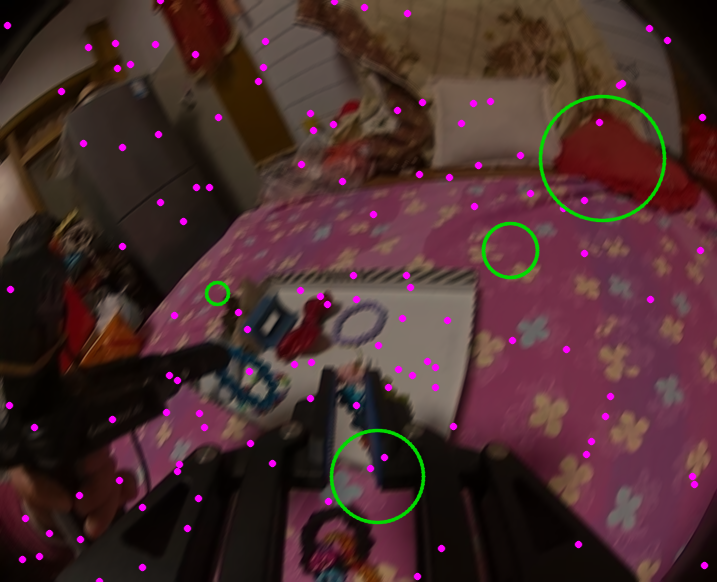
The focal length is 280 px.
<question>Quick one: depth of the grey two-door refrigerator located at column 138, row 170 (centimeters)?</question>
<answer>94.2cm.</answer>
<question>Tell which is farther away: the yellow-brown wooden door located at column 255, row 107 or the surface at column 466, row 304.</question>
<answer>The yellow-brown wooden door located at column 255, row 107.</answer>
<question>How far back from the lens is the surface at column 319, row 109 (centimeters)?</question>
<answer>98.4cm.</answer>
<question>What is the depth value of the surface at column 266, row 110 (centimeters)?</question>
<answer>105.8cm.</answer>
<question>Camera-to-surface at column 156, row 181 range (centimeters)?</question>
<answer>103.8cm.</answer>
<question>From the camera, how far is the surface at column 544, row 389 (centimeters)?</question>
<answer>19.0cm.</answer>
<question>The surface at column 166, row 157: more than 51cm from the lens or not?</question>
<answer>Yes.</answer>
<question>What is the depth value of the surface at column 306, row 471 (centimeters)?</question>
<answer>6.9cm.</answer>
